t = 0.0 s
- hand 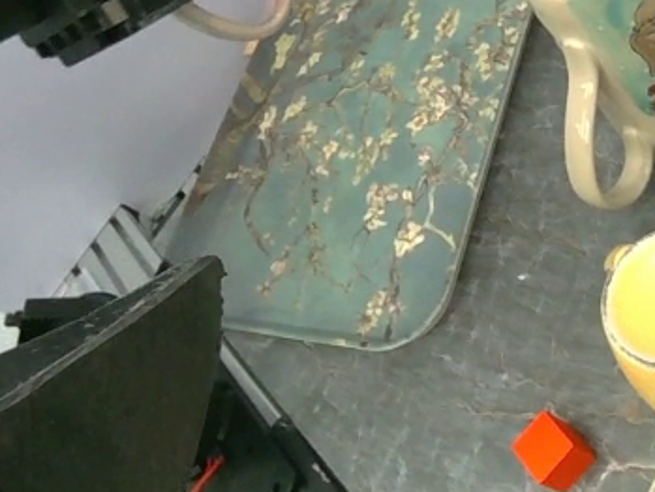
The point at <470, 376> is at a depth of 0.460 m.
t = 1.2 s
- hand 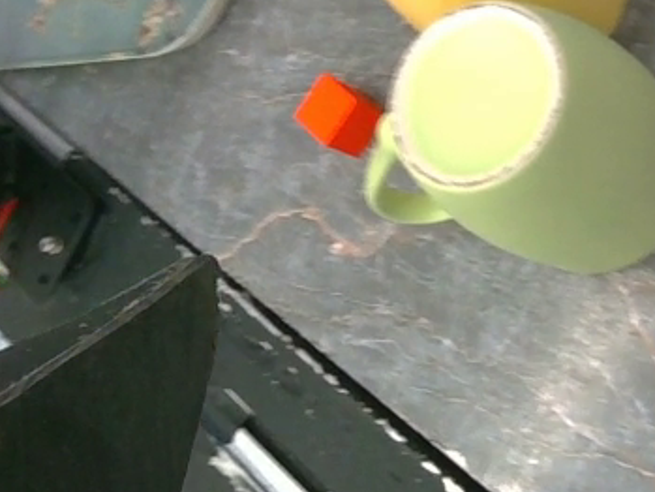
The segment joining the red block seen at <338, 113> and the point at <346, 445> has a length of 0.144 m.
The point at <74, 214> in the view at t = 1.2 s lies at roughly 0.488 m from the camera.
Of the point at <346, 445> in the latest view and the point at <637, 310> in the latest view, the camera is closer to the point at <637, 310> in the latest view.
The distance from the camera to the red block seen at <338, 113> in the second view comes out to 0.357 m.
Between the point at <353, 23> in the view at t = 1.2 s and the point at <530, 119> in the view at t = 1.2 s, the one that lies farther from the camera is the point at <353, 23> in the view at t = 1.2 s.
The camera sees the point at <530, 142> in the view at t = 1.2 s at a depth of 0.212 m.
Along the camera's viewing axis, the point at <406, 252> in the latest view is 0.354 m out.
